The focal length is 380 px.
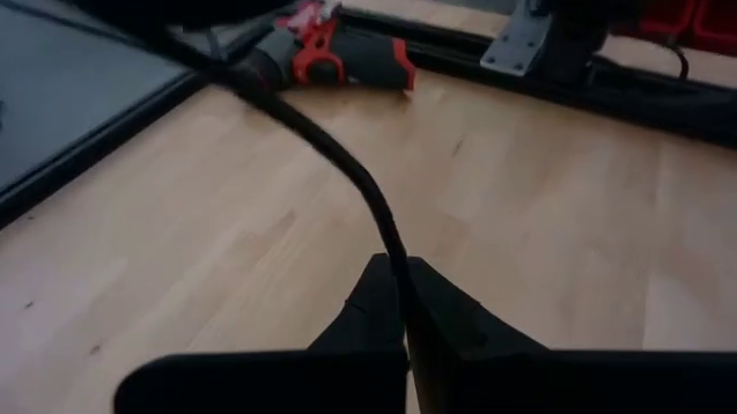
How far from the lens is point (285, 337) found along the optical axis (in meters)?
0.247

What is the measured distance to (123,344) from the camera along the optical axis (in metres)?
0.246

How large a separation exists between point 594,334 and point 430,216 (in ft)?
0.457

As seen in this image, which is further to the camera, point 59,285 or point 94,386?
point 59,285

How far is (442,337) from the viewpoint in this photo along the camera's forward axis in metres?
0.067

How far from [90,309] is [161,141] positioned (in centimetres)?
18.3

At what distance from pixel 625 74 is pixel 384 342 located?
456 mm

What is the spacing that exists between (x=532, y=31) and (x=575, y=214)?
25.5cm

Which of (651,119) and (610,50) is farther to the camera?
(610,50)

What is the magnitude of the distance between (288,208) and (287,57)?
0.609 feet

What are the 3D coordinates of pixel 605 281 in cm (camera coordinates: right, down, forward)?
(17.0, 5.4, 26.6)

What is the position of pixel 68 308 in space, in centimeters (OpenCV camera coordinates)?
(-21.3, 7.2, 26.4)

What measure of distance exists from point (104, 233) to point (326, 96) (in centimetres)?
25.3

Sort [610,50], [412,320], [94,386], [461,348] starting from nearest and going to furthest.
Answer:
[461,348], [412,320], [94,386], [610,50]

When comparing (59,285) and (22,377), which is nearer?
(22,377)

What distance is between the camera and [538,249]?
285 millimetres

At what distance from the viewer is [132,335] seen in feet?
0.819

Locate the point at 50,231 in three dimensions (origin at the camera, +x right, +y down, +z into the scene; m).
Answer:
(-0.265, 0.021, 0.309)

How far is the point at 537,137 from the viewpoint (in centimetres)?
36.9

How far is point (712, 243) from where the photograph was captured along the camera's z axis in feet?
0.928

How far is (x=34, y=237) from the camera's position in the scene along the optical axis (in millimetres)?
306

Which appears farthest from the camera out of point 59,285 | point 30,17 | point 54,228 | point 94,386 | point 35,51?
point 30,17

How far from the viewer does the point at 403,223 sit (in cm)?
30.4
